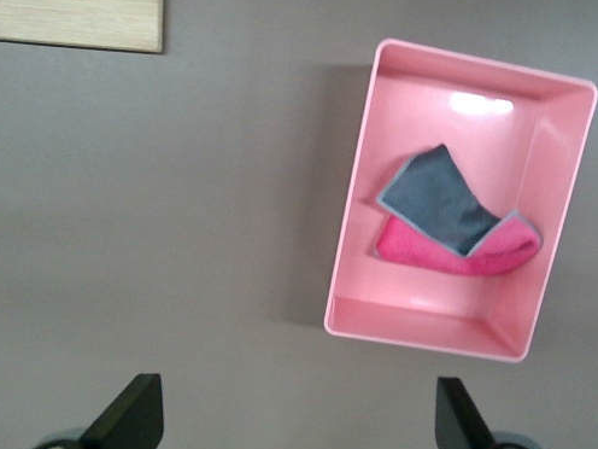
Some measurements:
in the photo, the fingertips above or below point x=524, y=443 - above
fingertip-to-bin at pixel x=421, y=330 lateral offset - right 4.7 in
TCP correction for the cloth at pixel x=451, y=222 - right 6.3 in, then up 0.2 in
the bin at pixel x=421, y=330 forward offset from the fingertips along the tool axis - 15.3 in
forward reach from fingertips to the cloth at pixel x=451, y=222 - 16.4 in
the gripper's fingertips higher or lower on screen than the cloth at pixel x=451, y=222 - lower
